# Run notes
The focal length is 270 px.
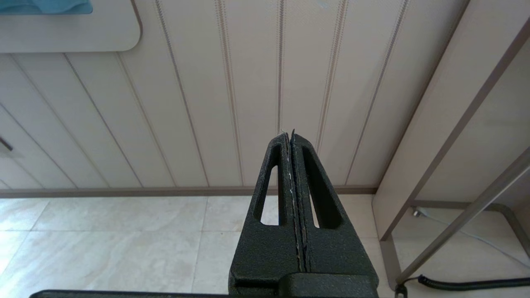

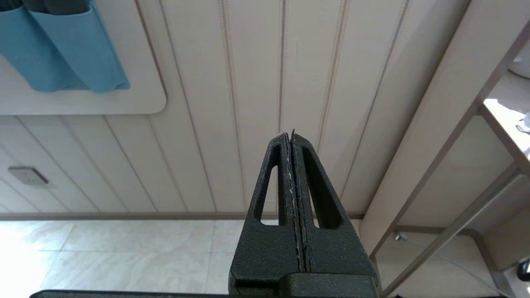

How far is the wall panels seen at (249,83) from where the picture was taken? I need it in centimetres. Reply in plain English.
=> Close to 67.9 centimetres.
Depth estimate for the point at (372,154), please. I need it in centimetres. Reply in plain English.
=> Its depth is about 86.8 centimetres.
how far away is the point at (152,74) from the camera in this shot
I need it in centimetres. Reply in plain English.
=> About 63.8 centimetres.
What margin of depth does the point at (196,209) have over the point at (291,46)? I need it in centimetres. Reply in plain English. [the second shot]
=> Around 51.4 centimetres deeper.
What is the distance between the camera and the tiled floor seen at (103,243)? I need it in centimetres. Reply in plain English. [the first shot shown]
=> It's roughly 90.6 centimetres from the lens.
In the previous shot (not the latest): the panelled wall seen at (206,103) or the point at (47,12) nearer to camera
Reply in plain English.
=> The point at (47,12) is closer to the camera.
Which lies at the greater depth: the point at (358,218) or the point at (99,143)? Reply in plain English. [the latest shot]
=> The point at (358,218), by depth.
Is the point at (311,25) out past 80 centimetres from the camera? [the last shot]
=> no
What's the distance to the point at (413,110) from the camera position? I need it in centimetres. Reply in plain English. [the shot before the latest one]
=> Roughly 73.6 centimetres.
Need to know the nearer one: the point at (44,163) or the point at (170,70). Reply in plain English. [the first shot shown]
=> The closer one is the point at (170,70).
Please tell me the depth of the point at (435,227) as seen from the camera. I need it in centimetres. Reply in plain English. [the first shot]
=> Looks like 93.0 centimetres.
